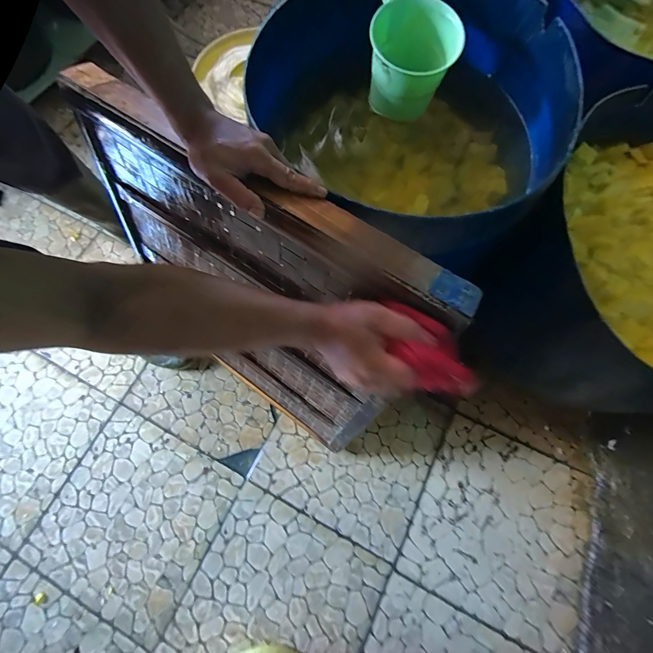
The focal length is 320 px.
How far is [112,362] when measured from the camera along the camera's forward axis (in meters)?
0.885

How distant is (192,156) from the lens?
354 mm

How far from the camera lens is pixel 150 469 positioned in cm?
81.3

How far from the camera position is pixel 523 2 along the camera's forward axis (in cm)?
49.9

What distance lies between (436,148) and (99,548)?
1.147m

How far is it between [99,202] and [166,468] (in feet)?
2.194

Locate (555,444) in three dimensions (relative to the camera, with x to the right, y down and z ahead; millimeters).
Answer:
(570, 294, 804)

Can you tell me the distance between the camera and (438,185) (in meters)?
0.606

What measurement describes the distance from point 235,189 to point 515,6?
1.814ft

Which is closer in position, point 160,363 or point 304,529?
point 304,529

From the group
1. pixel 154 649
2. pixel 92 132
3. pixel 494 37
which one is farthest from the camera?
pixel 154 649

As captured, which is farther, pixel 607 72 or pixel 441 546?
pixel 441 546

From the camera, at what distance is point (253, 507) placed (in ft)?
2.572

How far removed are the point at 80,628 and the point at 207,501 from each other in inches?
14.15

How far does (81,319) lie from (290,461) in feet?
2.135

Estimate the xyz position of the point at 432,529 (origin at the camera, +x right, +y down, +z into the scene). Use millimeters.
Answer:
(249, 478, 761)

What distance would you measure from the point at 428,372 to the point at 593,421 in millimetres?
754

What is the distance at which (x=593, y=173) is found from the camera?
1.980 ft

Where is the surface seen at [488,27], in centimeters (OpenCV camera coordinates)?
(27.5, -50.8, 54.8)

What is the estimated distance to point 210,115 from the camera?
34.7cm

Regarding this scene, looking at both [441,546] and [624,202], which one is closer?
[624,202]

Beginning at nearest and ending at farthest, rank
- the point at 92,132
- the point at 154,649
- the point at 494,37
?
the point at 92,132, the point at 494,37, the point at 154,649

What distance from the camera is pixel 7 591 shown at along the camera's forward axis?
29.02 inches
